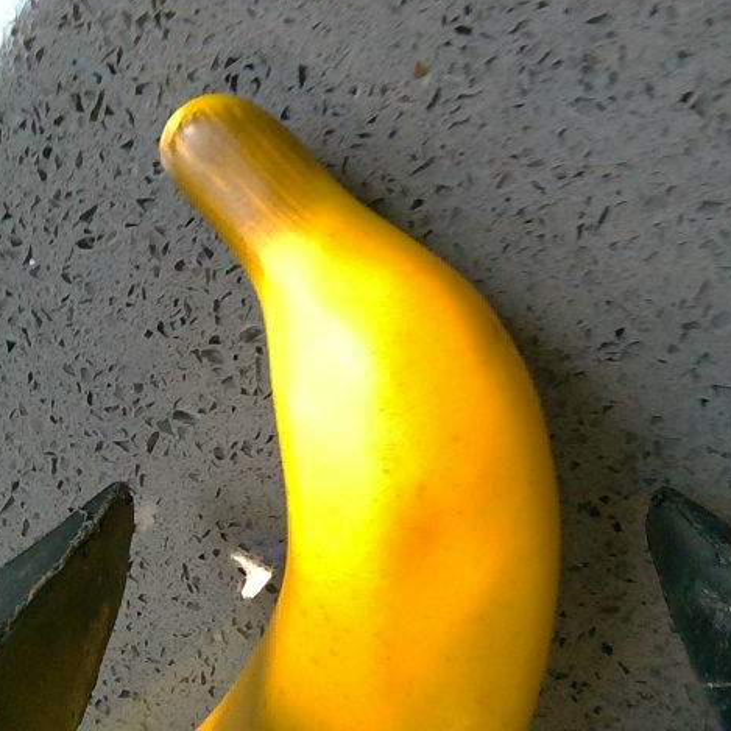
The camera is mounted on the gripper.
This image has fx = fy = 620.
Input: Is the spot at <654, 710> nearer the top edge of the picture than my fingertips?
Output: no
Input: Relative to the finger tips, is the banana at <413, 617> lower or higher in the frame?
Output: lower
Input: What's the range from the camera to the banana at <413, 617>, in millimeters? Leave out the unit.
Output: 78
